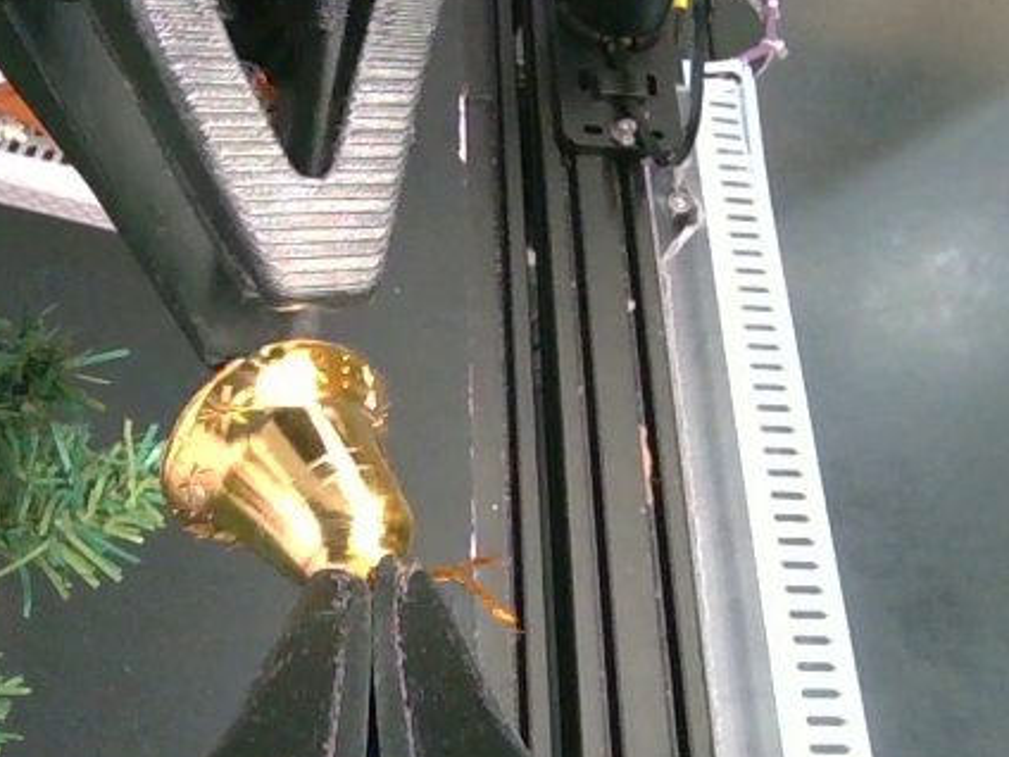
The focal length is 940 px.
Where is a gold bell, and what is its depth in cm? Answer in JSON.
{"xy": [286, 465], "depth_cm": 12.2}
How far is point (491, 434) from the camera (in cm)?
45.6
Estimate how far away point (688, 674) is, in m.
0.409
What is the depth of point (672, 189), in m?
0.520
